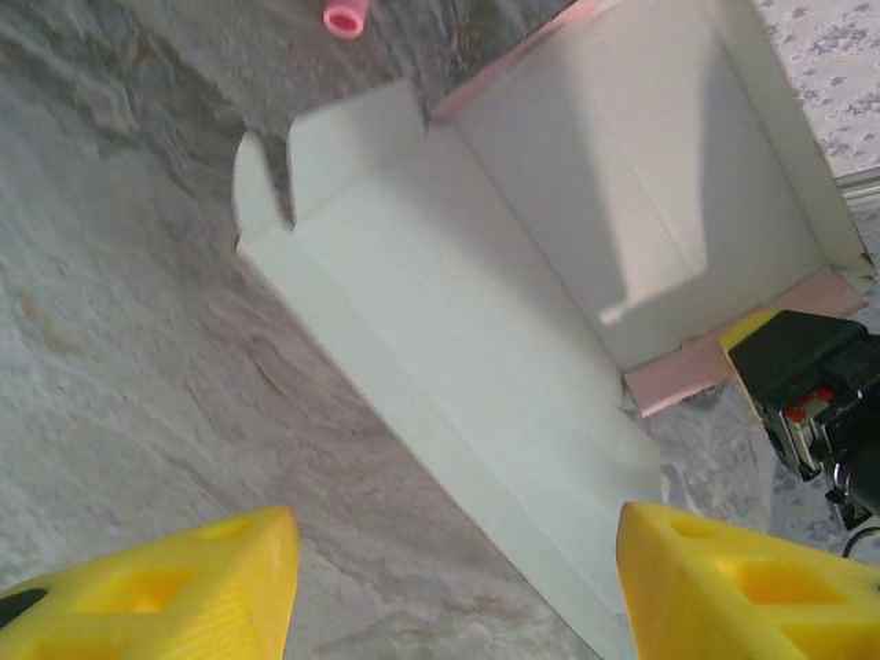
Question: Q: in the end effector's frame, how should the end effector translate to align with the pink cylinder (centimeters)? Return JSON. Count right and down as positive.
Answer: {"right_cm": -6.1, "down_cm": -9.6}

Question: Is the gripper pointing at the paper box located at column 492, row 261 tightly enough, meaning within 3.6 cm? Return JSON.
Answer: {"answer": true}

Question: Along the gripper's forward direction, how far do the fingertips have left to the pink cylinder (centimeters)? Return JSON.
Answer: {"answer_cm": 27.1}

Question: In the direction the gripper is pointing, how far off is the paper box (centimeters)? Return JSON.
Answer: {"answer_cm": 17.9}

